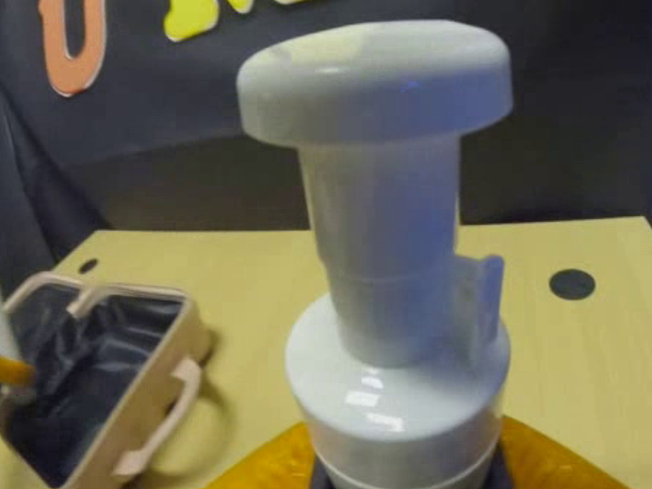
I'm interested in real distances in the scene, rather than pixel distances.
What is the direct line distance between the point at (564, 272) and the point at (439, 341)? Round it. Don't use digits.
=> fifty-one centimetres
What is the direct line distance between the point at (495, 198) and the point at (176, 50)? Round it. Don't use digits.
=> fifty-five centimetres
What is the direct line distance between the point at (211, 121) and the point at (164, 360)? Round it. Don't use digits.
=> forty-three centimetres
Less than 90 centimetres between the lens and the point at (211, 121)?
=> yes
